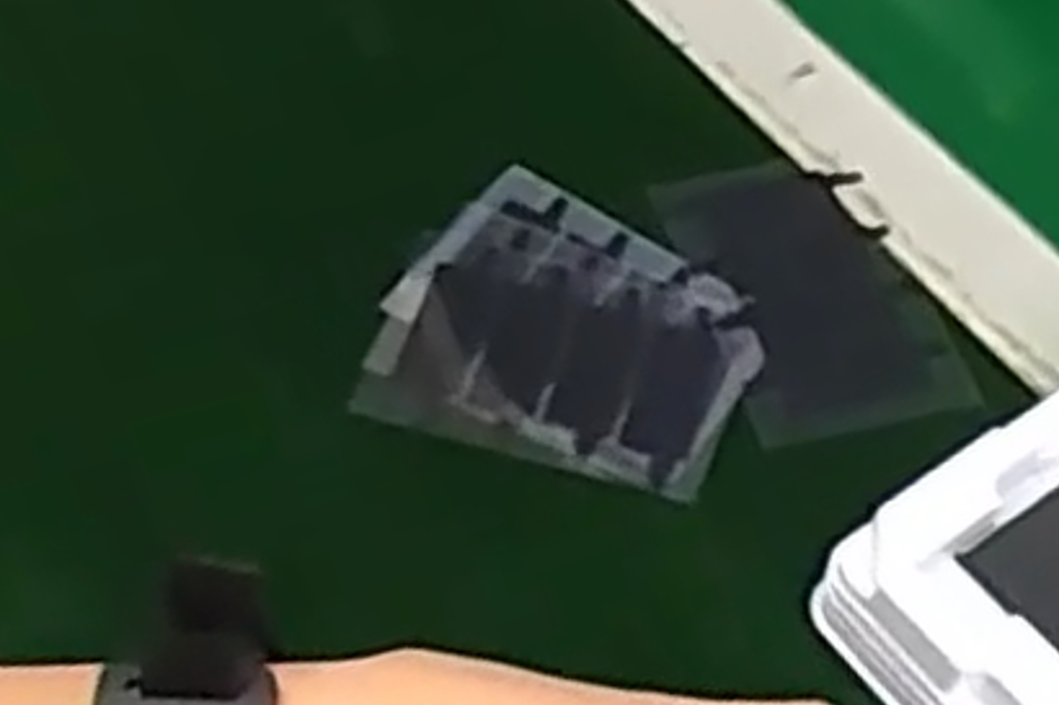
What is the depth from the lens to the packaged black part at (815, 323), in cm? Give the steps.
Edge pixels: (753, 165), (875, 429)
Real size across the line of sight ≈ 8.2 cm
Apparent size = √((875 − 753)² + (429 − 165)²) = 291 px
Focal length ≈ 1790 px
Distance = focal length × real size ÷ apparent size = 1790 × 8.2 ÷ 291 = 50.4 cm
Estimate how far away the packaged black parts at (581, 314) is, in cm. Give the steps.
Edge pixels: (386, 291), (713, 458)
Real size across the line of sight ≈ 9.9 cm
Apparent size = √((713 − 386)² + (458 − 291)²) = 367 px
Distance = focal length × real size ÷ apparent size = 1790 × 9.9 ÷ 367 = 48.3 cm
